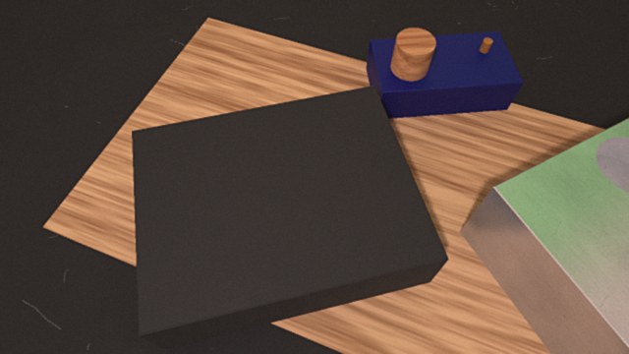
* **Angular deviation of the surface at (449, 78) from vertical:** 90°
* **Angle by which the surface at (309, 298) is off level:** 89°
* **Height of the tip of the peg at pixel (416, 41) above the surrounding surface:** 2 cm
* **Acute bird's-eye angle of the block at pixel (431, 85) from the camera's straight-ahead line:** 84°
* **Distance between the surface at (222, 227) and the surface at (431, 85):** 17 cm
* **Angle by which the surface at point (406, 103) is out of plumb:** 0°
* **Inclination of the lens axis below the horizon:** 59°
